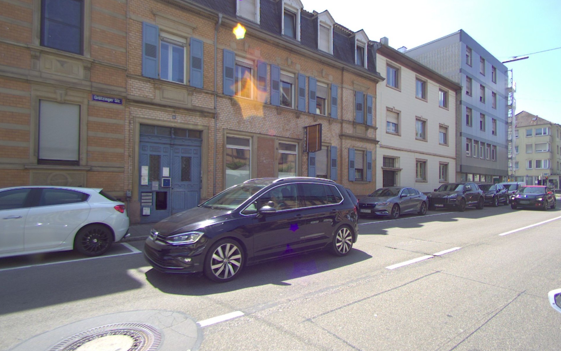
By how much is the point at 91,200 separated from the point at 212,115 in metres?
6.33

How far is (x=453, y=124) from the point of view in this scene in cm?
2604

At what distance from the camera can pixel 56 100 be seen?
8757 millimetres

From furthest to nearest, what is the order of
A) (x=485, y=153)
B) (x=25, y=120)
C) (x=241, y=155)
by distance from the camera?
(x=485, y=153) > (x=241, y=155) > (x=25, y=120)

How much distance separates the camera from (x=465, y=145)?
89.3 ft

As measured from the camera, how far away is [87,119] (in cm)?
909

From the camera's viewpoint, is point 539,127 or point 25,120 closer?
point 25,120

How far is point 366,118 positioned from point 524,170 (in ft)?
183

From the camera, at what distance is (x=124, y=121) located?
974cm

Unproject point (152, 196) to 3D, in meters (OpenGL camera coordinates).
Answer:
(-4.64, -0.73, -10.49)

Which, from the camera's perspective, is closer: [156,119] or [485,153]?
[156,119]

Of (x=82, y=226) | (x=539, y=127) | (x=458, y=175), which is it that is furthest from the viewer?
(x=539, y=127)

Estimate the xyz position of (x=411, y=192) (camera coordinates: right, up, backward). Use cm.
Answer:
(643, -83, -1418)

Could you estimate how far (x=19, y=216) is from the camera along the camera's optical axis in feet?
17.5

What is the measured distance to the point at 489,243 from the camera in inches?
272

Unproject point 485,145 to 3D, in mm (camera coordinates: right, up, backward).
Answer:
(21805, 3057, -30635)

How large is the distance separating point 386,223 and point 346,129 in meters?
7.81

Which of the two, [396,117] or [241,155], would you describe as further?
[396,117]

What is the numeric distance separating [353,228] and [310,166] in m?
9.03

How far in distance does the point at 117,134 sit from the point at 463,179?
95.2 feet

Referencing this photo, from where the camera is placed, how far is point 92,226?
6004 mm

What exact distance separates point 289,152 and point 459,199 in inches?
406

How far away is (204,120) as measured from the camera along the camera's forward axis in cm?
1143
